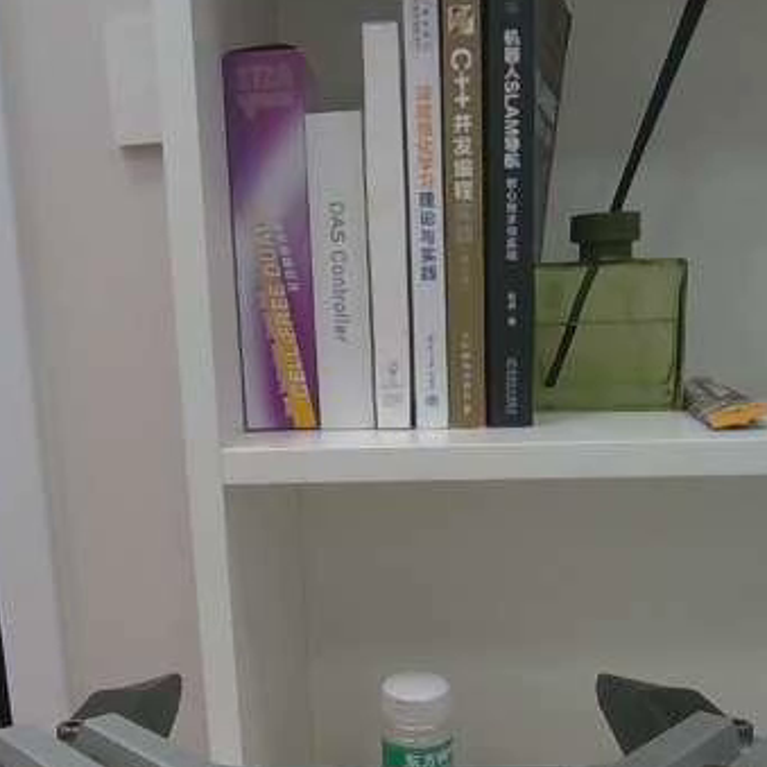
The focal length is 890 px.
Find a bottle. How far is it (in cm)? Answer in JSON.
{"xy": [415, 695], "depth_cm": 49.3}
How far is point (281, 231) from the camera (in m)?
0.483
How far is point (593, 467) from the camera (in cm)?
43.4
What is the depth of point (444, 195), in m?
0.464
